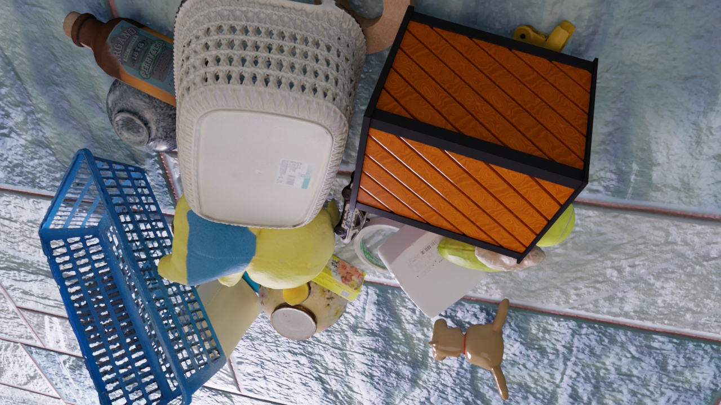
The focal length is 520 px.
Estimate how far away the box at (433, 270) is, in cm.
66.0
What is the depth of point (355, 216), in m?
0.628
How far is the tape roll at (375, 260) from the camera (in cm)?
70.1
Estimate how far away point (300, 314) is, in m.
0.764
